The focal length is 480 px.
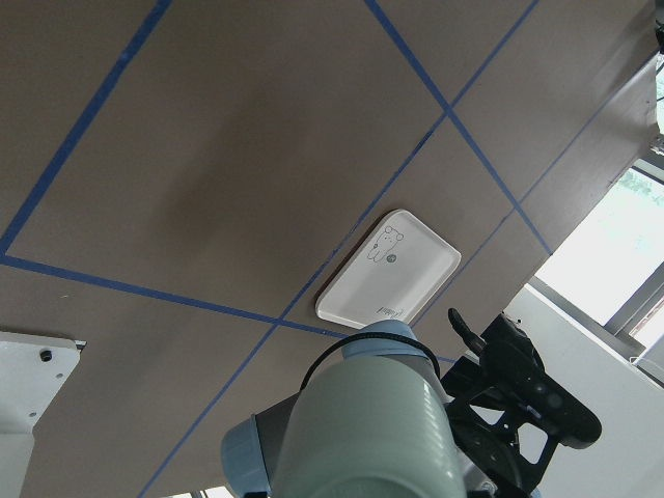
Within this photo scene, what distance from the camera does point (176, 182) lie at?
490mm

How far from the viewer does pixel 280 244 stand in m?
0.64

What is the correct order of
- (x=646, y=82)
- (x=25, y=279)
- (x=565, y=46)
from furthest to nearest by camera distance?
1. (x=646, y=82)
2. (x=565, y=46)
3. (x=25, y=279)

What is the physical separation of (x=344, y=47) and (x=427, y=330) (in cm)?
75.4

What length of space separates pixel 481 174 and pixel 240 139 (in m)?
0.49

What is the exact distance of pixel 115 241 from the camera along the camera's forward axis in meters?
0.49

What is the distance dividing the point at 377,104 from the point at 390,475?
468 millimetres

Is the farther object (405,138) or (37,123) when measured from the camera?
(405,138)

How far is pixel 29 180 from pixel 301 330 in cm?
48.3

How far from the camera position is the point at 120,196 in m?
0.46

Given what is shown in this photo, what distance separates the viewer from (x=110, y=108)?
0.41 metres

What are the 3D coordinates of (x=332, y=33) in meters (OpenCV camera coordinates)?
(0.001, -0.222, 0.492)

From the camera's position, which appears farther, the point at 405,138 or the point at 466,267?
the point at 466,267

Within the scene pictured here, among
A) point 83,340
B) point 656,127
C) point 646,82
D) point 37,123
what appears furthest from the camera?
point 656,127

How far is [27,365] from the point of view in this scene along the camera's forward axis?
0.50 metres

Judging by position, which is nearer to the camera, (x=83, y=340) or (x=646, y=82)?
(x=83, y=340)

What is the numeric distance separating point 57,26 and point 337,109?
29.2 centimetres

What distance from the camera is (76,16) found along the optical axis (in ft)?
1.16

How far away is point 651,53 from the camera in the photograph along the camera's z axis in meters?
0.94

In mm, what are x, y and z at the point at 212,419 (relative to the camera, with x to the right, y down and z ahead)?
(-200, 281, 803)

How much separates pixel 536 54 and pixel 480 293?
60.9cm

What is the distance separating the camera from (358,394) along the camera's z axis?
0.822ft

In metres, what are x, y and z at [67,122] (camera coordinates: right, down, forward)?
(-0.217, -0.106, 0.396)
